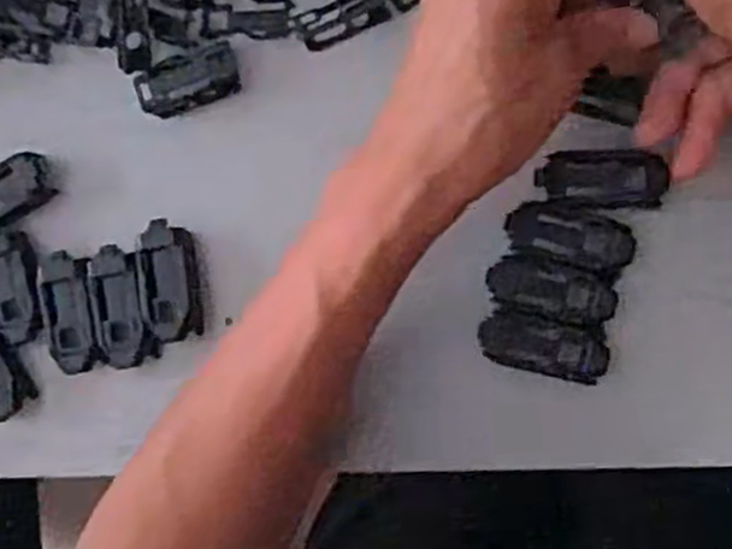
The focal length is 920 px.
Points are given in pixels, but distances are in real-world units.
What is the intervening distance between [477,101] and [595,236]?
9.4 cm

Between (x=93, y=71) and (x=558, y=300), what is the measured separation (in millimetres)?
222

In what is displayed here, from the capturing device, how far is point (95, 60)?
40.6 cm

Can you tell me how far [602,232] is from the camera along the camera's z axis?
35.8cm

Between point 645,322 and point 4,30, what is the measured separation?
0.305 meters

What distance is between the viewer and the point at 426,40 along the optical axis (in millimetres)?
303

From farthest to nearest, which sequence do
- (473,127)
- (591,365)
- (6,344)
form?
1. (6,344)
2. (591,365)
3. (473,127)

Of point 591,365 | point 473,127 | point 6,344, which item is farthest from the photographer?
point 6,344

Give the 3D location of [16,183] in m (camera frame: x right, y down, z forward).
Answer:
(-0.149, -0.039, 0.399)

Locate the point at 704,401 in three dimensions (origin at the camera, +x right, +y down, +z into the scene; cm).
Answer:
(14.3, 5.4, 38.2)

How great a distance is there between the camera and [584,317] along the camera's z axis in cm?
35.8

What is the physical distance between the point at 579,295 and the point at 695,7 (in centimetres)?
11.4

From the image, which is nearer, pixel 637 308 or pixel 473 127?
pixel 473 127

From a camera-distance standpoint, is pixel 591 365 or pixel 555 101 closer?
pixel 555 101

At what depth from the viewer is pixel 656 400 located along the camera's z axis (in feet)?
1.273

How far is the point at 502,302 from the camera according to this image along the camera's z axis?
1.195 feet

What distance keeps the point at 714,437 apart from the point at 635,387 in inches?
1.52

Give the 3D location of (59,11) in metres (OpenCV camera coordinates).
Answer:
(-0.132, -0.113, 0.402)

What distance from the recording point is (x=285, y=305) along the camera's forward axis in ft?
1.050

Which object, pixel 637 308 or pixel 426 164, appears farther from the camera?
pixel 637 308

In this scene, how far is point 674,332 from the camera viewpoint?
0.381 m

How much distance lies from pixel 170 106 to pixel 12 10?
0.083 m

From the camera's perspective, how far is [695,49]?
330 mm
